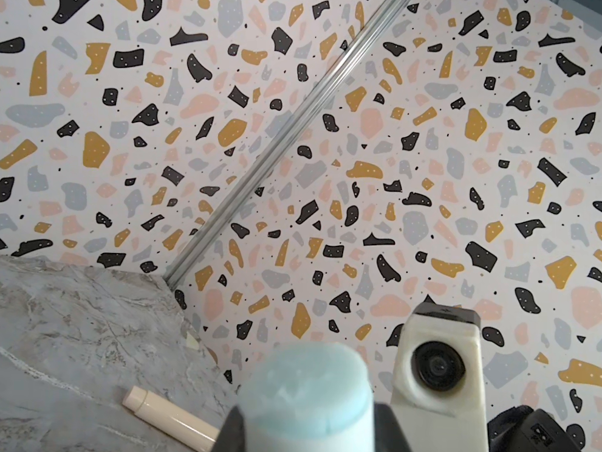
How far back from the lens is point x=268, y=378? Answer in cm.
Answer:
Depth: 7.4 cm.
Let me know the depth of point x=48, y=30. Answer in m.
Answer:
Looks like 0.488 m.
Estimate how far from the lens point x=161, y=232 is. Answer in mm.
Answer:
I'd estimate 848 mm.
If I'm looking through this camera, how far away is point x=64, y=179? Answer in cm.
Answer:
62.9 cm, roughly.
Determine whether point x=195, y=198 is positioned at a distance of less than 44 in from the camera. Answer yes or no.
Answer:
yes
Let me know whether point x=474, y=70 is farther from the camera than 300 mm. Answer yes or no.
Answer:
yes
